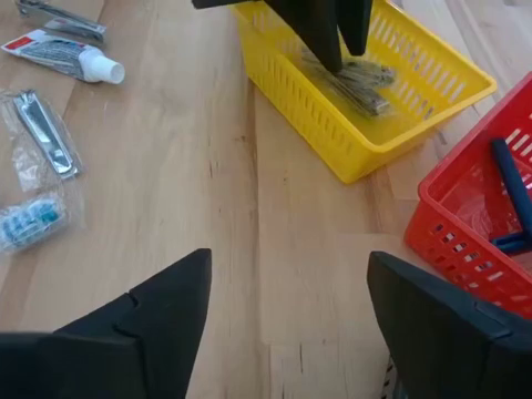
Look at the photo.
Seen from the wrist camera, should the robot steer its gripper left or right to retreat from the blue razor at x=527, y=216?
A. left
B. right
A. left
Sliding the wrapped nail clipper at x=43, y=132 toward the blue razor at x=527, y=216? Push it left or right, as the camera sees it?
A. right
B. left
A. right
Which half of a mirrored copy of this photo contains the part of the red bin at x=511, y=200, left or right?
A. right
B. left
B. left
